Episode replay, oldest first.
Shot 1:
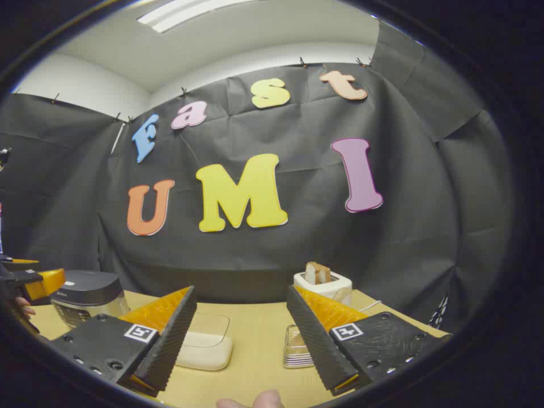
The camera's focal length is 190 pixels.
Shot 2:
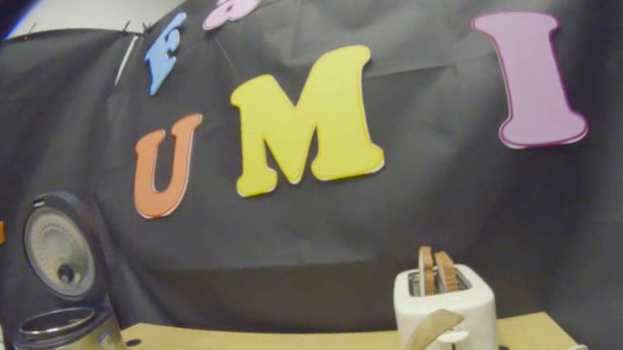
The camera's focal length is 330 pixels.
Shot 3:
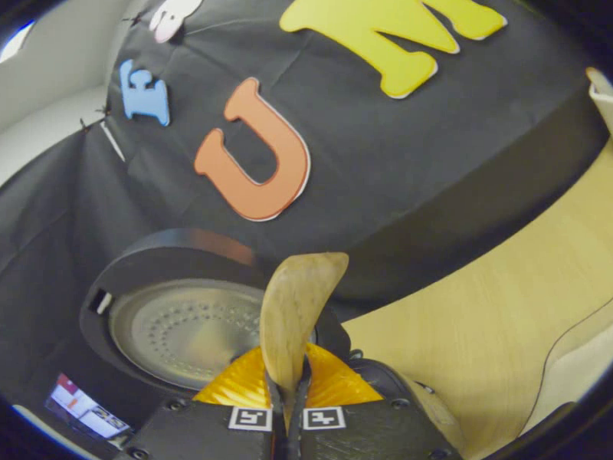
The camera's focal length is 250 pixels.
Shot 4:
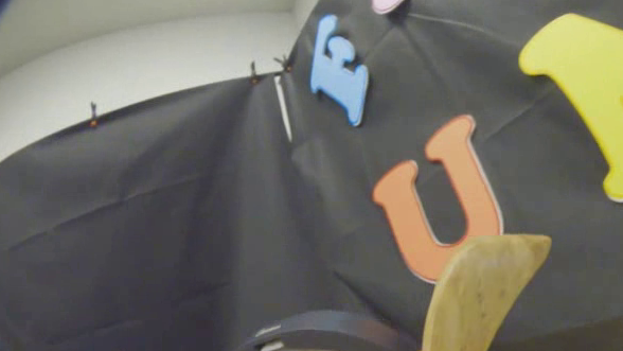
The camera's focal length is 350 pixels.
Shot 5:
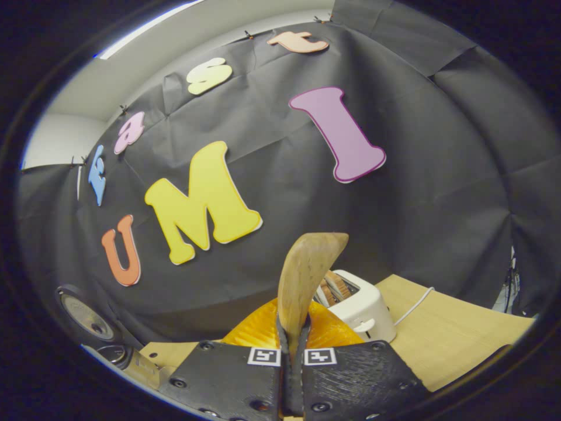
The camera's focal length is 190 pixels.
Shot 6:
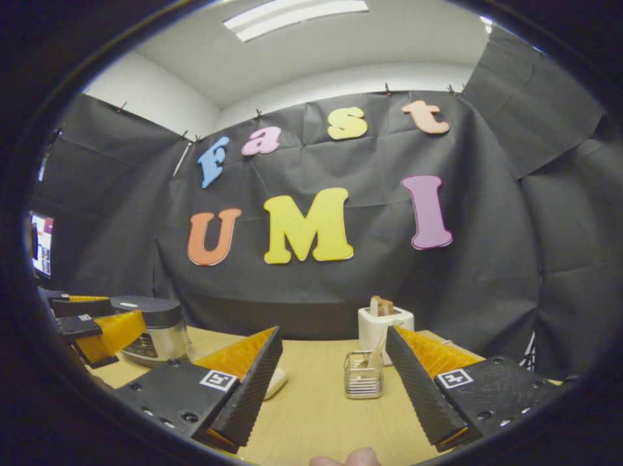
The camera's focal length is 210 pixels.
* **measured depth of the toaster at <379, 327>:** 43.5 cm
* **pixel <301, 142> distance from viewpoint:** 97.2 cm
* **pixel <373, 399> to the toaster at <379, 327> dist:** 20.4 cm
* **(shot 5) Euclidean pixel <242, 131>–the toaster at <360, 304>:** 54.4 cm
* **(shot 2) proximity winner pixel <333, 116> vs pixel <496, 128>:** pixel <496, 128>
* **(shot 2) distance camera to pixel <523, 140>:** 47.0 cm
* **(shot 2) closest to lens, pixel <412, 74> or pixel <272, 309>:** pixel <412, 74>
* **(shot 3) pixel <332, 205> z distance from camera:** 53.8 cm
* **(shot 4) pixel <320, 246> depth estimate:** 101.8 cm
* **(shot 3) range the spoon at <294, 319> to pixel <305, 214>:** 49.2 cm
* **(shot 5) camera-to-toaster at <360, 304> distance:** 24.4 cm
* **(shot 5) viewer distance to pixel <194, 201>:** 50.9 cm
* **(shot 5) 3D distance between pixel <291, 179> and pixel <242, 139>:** 19.6 cm
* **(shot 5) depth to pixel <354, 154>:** 43.4 cm
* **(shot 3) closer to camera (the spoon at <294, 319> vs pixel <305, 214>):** the spoon at <294, 319>
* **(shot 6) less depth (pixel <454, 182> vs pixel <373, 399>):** pixel <373, 399>
